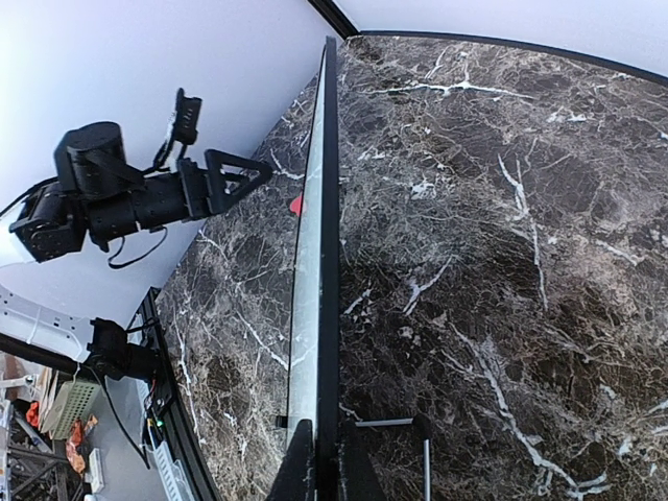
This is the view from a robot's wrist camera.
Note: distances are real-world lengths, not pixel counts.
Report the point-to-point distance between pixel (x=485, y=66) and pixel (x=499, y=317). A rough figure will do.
0.32 meters
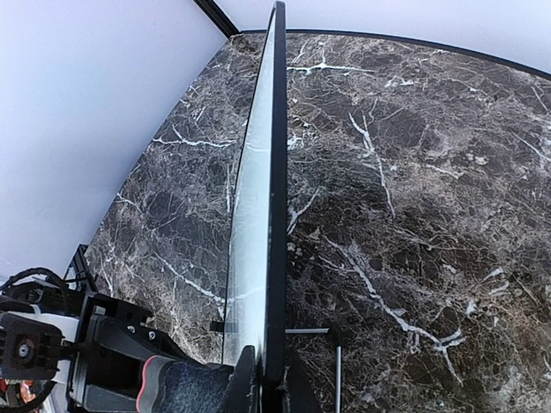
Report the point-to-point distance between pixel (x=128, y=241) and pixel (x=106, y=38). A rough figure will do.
0.47 meters
